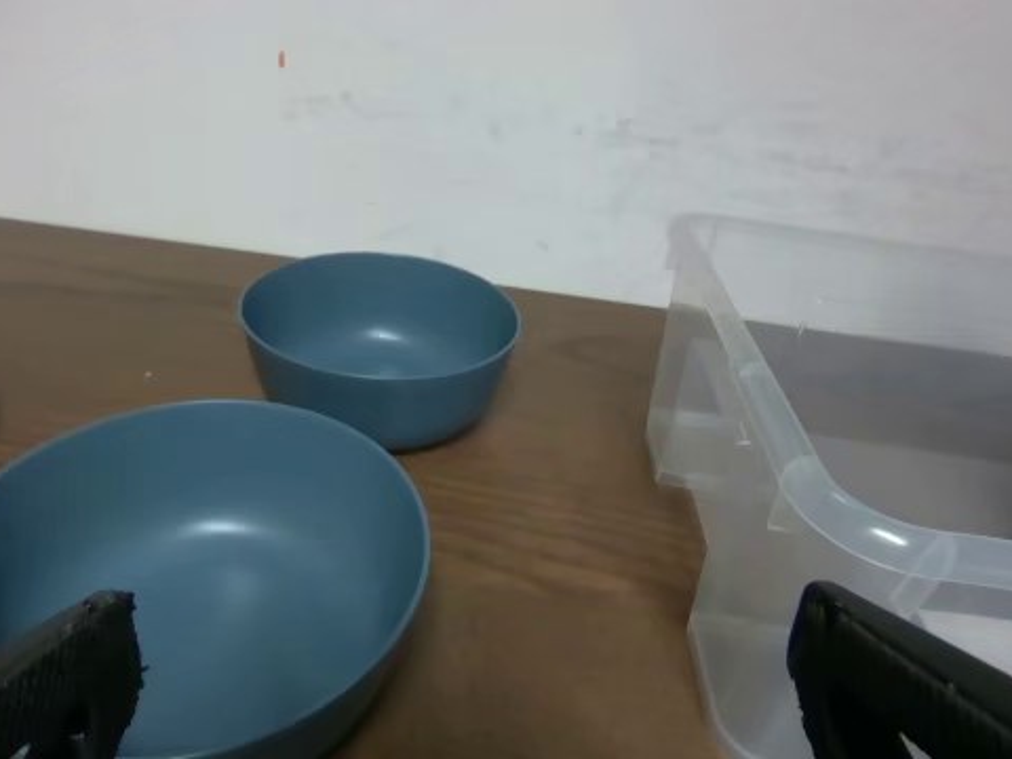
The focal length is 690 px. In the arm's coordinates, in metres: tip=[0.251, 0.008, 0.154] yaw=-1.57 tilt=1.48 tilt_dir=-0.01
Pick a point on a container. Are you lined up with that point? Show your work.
Container: pixel (884, 370)
Going straight down, the gripper lands: below the picture
Error right in the picture ≈ 0.281 m
Error up in the picture ≈ 0.299 m
Picture right, in the arm's axes = (cos(yaw), sin(yaw)) = (cos(-1.57), sin(-1.57)) = (0.001, -1.000)
Picture up, in the arm's axes = (-sin(yaw), cos(yaw)) = (1.000, 0.001)
Move = error right × picture right + error up × picture up = 0.281 × (0.001, -1.000) + 0.299 × (1.000, 0.001) = (0.299, -0.281) m
Target = tip + move = (0.251, 0.008) + (0.299, -0.281) = (0.550, -0.273) m
Length of the move = √(0.299² + (-0.281)²) = 0.410 m
Lined up (within 0.02 m)? 0.410 ≥ 0.02, so no
